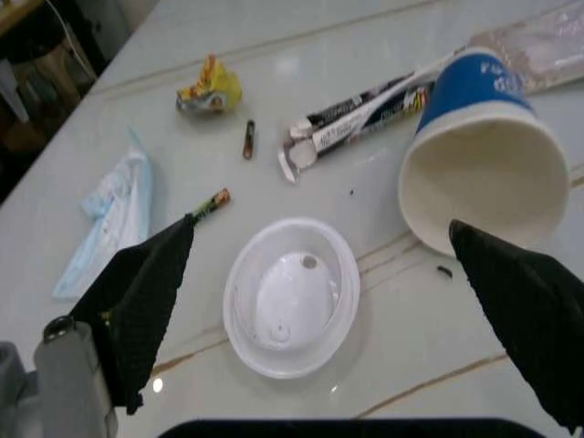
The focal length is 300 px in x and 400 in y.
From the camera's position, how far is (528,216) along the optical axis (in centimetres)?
18.5

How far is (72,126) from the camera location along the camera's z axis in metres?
0.426

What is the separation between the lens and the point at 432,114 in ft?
0.644

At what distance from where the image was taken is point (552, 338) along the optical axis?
0.073 m

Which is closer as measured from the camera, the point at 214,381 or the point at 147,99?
the point at 214,381

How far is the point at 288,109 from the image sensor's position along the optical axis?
34.5 centimetres

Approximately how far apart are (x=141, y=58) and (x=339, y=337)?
1.666ft

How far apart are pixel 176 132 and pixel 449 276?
12.49 inches

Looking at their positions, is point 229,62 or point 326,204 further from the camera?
point 229,62

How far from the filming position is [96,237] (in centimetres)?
28.3

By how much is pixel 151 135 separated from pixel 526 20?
0.461 m

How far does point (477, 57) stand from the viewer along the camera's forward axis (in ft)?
0.733

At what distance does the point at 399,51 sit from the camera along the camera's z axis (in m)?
0.367

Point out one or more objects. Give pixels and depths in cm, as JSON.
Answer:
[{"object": "paper cup", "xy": [483, 168], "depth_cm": 18.7}, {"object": "lid", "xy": [290, 296], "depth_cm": 21.4}]

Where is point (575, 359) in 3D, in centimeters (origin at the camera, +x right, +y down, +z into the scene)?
(6.6, 2.5, 6.7)

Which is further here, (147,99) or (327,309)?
(147,99)

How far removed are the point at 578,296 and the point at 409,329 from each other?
0.124 m

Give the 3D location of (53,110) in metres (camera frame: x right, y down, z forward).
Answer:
(-1.618, -0.551, 1.999)
